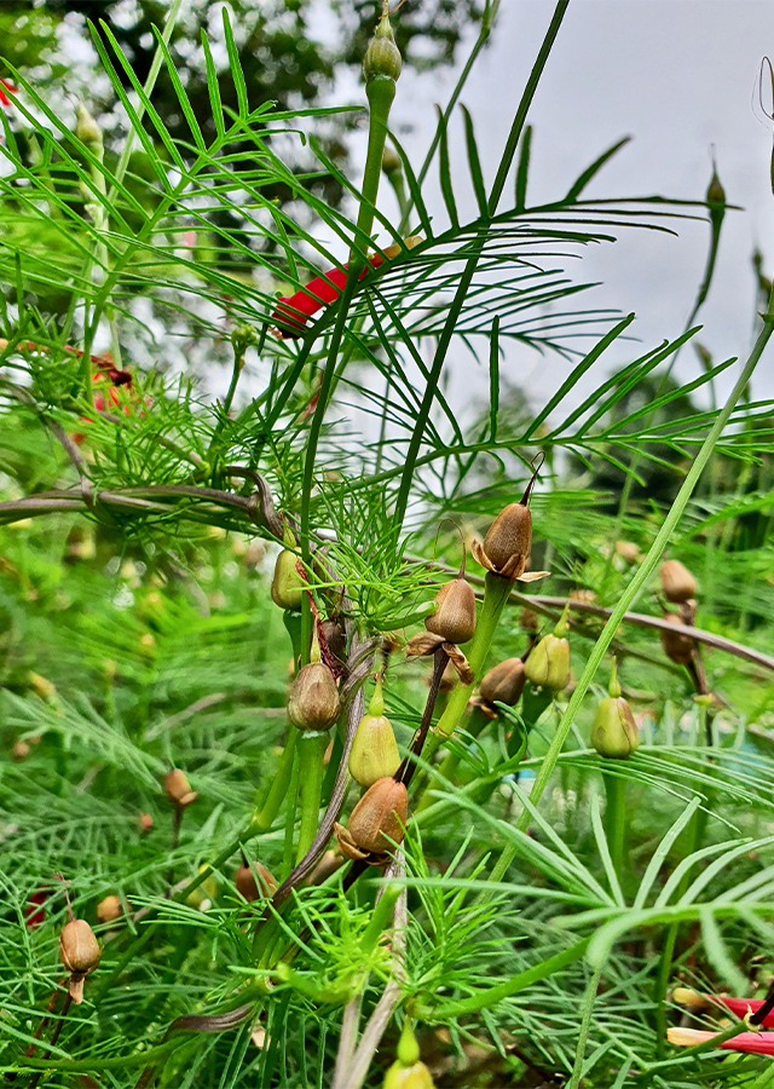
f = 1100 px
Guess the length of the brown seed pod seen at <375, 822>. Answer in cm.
1.1cm
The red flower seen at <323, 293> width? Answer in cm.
0.4cm
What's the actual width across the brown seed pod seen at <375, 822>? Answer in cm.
0.7cm
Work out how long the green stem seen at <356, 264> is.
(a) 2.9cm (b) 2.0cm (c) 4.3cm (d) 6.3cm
d
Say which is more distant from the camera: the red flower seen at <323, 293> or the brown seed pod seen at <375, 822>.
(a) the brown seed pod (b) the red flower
b
